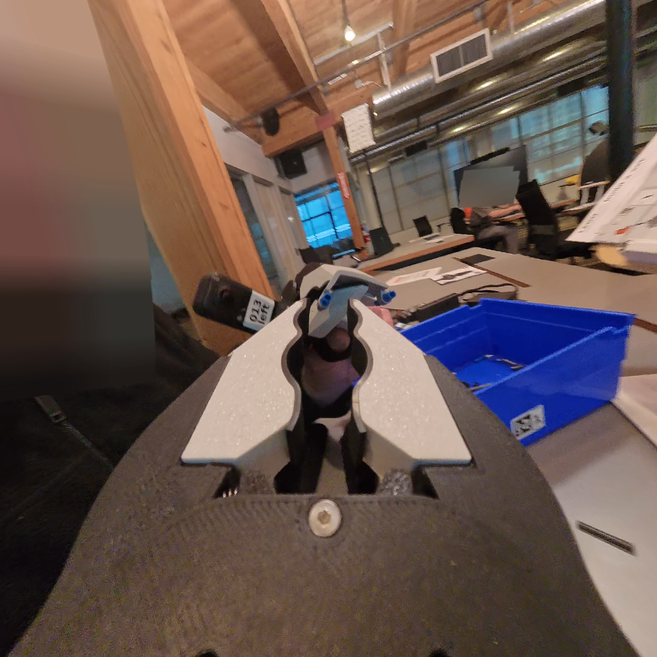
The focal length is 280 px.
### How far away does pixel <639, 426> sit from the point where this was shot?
0.28 meters.

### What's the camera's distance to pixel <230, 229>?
0.70 meters.

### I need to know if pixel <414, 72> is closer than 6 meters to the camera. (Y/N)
Y.

